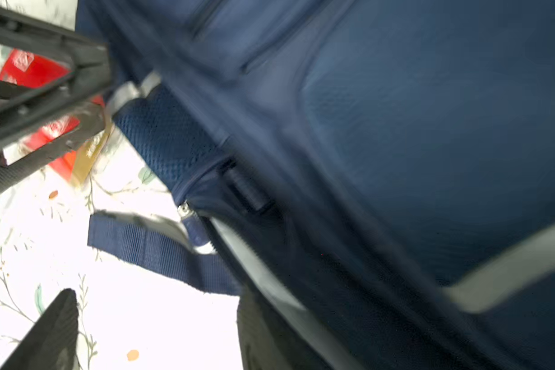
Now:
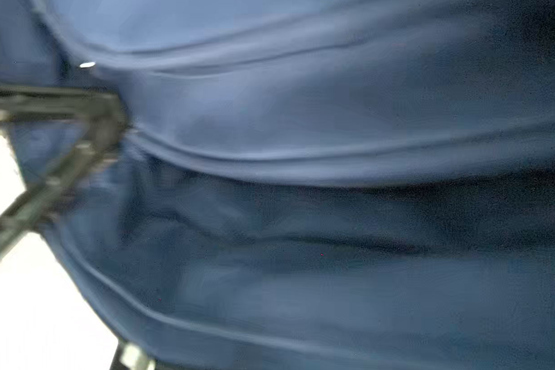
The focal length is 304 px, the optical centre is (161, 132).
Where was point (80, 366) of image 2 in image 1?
out of view
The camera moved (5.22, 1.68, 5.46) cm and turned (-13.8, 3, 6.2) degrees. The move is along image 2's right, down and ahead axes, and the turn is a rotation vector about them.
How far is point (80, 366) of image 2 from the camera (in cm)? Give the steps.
Same point in image 1: out of view, so can't triangulate
Depth by eye: about 17.1 cm
